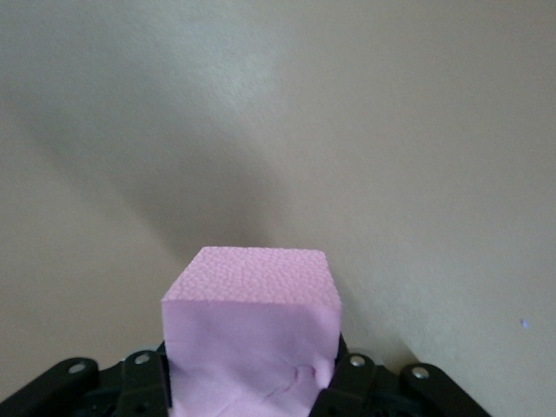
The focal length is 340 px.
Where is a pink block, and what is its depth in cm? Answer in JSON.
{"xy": [252, 314], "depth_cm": 11.2}
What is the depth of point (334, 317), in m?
0.114
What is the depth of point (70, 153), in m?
0.248
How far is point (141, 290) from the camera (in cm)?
25.8
